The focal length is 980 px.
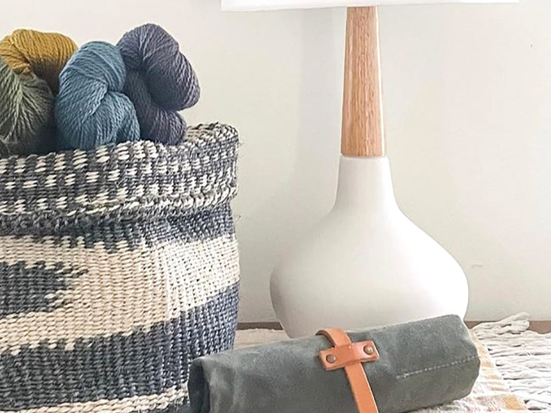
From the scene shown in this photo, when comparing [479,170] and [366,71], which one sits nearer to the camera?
[366,71]

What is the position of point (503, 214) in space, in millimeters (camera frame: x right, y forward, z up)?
(270, 1188, -9)

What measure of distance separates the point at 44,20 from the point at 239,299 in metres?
0.40

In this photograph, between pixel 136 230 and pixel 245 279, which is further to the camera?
pixel 245 279

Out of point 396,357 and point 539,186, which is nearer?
point 396,357

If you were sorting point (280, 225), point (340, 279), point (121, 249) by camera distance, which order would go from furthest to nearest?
point (280, 225) > point (340, 279) > point (121, 249)

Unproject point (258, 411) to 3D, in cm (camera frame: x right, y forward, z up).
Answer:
(-1, 76, -16)

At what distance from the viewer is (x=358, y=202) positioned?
3.15ft

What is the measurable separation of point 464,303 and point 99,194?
398mm

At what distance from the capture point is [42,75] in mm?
805

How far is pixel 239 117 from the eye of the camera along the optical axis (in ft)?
3.73

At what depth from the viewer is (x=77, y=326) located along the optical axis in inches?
29.9

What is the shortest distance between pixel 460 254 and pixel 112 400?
0.55 m

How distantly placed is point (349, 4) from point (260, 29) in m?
0.29

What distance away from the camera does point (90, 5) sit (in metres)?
1.10

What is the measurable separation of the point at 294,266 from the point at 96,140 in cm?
28

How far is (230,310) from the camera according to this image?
872mm

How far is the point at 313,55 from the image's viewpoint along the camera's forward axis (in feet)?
3.73

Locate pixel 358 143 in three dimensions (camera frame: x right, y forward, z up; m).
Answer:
(0.08, 0.97, 0.06)

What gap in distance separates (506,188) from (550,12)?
0.21 metres

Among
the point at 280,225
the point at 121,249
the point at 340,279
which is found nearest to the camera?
the point at 121,249

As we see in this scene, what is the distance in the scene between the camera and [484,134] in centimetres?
117

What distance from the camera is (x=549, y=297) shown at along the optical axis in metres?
1.21
